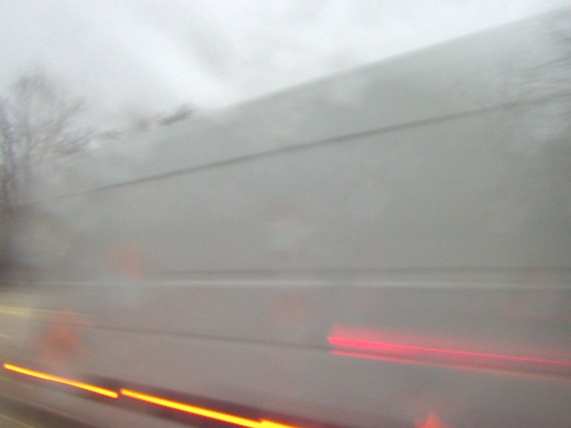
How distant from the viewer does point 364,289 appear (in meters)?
2.67

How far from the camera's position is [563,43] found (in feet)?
7.25

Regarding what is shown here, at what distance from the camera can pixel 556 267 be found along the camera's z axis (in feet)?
6.72

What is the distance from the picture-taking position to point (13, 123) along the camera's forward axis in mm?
35934

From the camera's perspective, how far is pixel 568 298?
6.70 feet

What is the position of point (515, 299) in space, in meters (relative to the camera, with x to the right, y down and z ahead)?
(0.85, 0.31, 2.14)

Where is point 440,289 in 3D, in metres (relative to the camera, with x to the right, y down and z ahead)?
(0.62, 0.30, 2.36)

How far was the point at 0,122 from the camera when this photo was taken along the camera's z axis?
123ft

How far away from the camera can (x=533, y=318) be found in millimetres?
2107

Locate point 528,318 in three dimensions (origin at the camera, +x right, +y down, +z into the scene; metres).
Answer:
(0.89, 0.37, 2.12)

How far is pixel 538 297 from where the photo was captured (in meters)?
2.08

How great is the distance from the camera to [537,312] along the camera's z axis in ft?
6.88
